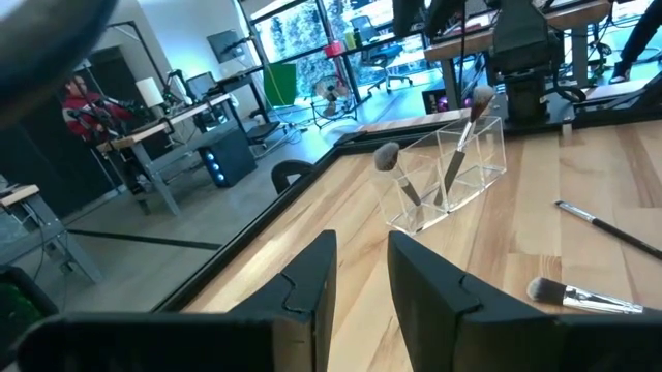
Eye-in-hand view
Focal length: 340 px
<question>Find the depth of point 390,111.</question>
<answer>3.81 m</answer>
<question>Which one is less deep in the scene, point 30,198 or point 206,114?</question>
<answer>point 30,198</answer>
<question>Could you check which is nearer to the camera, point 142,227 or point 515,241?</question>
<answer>point 515,241</answer>
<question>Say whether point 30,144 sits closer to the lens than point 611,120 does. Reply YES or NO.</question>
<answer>NO</answer>
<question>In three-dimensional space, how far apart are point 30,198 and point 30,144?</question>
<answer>1.45 m</answer>
